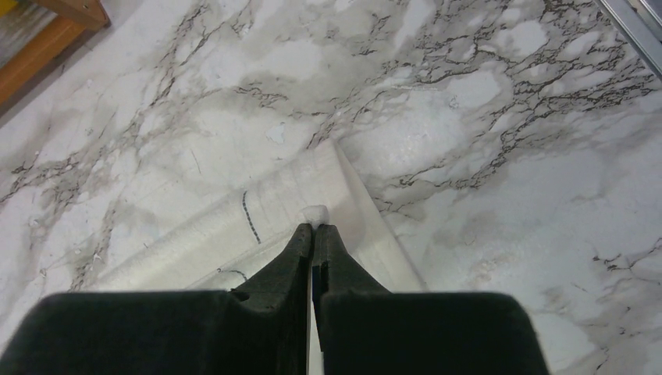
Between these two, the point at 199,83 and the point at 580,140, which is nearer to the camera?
the point at 580,140

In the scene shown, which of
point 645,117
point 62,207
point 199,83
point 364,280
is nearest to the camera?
point 364,280

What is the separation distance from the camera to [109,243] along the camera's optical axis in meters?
0.277

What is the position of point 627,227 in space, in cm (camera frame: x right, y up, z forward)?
(18.0, -2.3, 20.4)

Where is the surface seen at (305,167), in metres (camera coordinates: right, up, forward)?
(-0.020, 0.016, 0.241)

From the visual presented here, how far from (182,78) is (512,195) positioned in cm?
25.4

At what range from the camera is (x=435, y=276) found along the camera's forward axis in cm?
22.7

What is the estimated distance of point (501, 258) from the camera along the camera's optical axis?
8.61 inches

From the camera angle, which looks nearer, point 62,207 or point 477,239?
point 477,239

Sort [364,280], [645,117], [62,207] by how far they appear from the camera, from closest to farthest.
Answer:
[364,280], [645,117], [62,207]

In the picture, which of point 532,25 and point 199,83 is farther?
point 199,83

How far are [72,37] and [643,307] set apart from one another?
438 millimetres

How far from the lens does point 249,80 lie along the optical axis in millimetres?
251

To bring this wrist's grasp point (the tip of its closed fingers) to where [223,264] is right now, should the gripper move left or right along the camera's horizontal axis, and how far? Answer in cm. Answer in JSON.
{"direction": "left", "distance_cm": 7.6}

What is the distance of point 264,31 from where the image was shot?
0.248 m

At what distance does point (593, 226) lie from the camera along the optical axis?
0.208 metres

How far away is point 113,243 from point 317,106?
0.663 ft

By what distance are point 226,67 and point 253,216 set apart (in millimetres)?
114

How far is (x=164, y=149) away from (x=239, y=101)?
0.073 meters

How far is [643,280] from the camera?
0.203 m

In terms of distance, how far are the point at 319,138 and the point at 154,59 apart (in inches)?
5.92

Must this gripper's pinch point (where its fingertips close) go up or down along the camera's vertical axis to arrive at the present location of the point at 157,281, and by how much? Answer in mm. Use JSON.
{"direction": "down", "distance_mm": 54}

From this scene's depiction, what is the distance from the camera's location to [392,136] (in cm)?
23.1

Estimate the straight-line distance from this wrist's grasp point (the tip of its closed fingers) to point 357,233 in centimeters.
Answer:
8.9

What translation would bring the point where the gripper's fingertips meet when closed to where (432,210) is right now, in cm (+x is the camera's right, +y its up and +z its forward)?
(7.3, 0.5, 7.8)

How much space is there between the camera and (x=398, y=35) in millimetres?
229

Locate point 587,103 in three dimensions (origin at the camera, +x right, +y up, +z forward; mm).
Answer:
(157, 54, 207)
